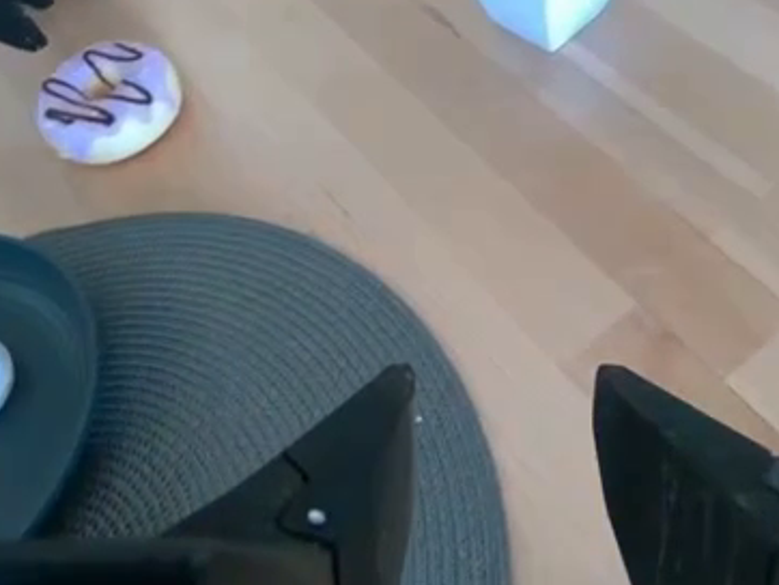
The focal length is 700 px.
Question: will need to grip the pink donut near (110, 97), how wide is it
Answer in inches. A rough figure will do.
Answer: 3 in

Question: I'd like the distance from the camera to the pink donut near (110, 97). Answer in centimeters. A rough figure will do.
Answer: 40 cm

